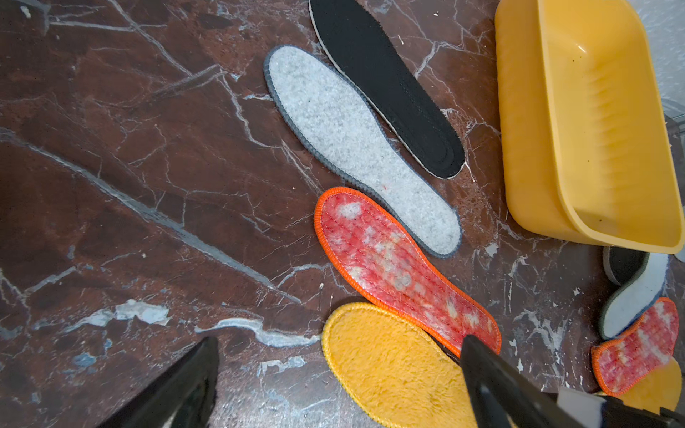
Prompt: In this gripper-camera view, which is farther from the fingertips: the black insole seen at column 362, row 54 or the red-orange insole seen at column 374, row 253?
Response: the black insole

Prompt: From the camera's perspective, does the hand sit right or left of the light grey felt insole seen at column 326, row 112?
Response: right

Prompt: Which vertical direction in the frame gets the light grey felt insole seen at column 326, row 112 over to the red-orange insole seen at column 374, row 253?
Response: down

